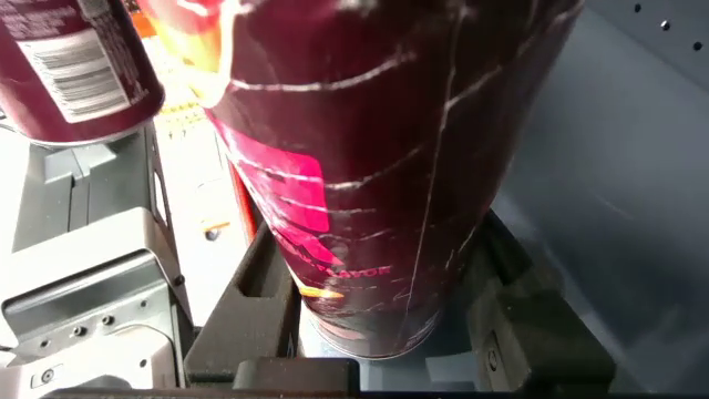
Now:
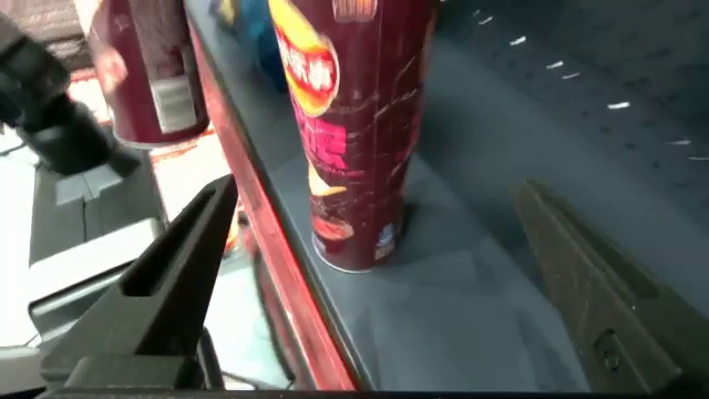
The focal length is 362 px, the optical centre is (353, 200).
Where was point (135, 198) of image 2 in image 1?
[129, 179]
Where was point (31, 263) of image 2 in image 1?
[15, 250]
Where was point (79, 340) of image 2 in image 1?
on the gripper
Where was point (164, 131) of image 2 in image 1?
[71, 121]
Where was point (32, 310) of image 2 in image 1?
[6, 309]
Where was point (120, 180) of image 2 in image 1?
[113, 156]
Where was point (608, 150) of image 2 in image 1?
out of view
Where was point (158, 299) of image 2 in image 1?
on the gripper
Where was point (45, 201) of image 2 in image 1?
[35, 177]
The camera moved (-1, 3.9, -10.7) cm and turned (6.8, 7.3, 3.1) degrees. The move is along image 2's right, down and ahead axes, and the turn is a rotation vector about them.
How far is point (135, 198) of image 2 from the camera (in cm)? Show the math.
Same point in image 1: (129, 179)
Lens distortion: small
Corrected for the turn = (129, 179) rotated by (-6.8, -7.3, -3.1) degrees = (59, 237)
Disparity in x = 59 - 135 = -76 px
Pixels from centre = 59 - 353 = -294 px
Depth = (focal length * move right - pixels from centre * move ahead) / disparity = (362 * (-1) - (-294) * (-10.7)) / (-76) = (-362 - 3145.8) / (-76) = -3507.8 / (-76) = 46.2 cm
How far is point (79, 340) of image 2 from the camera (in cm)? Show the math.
Same point in image 1: it moves with the camera, so can't triangulate
Estimated depth: about 6.5 cm
